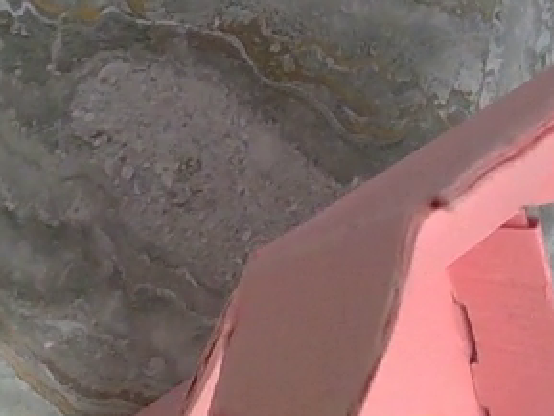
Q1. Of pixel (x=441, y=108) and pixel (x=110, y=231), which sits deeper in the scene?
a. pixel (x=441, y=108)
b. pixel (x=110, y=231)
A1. a

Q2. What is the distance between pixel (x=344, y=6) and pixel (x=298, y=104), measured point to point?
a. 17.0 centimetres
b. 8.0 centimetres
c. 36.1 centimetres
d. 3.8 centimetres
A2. d

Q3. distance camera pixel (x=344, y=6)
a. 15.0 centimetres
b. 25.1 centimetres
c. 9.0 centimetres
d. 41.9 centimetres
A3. b

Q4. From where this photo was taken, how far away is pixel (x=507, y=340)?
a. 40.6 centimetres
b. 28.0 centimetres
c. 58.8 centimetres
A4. b

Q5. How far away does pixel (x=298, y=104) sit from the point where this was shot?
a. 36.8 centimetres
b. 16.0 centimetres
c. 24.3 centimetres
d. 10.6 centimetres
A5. c

